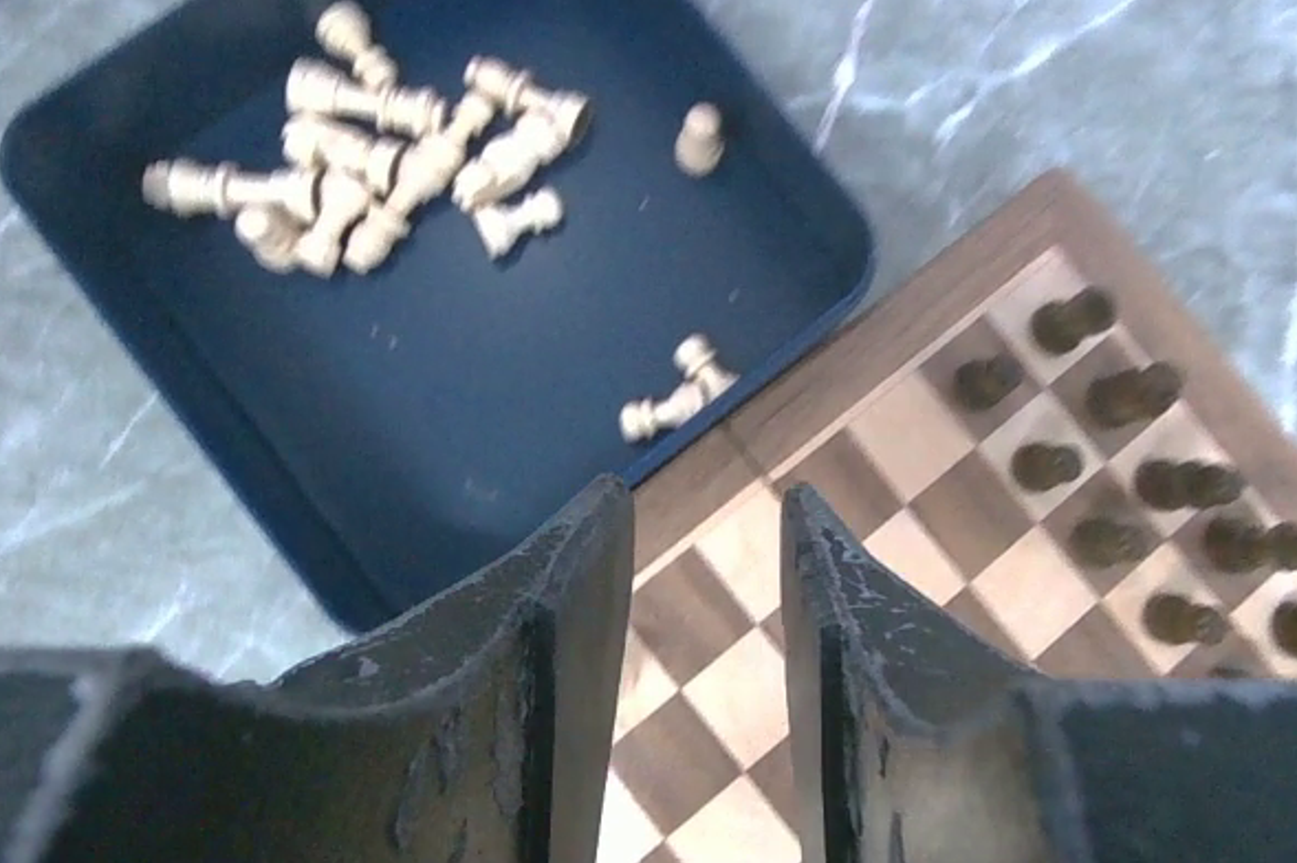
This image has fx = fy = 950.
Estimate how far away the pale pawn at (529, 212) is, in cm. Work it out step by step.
Physical size ~ 2.8 cm
Opposite edges: (482, 237), (559, 198)
Size in pixels = sqrt((559 - 482)**2 + (237 - 198)**2) = 86 px
Depth = focal length * physical size / size in pixels = 950 * 2.8 / 86 = 30.9 cm
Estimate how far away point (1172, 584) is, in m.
0.296
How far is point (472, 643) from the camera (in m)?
0.084
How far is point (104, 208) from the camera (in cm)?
29.4
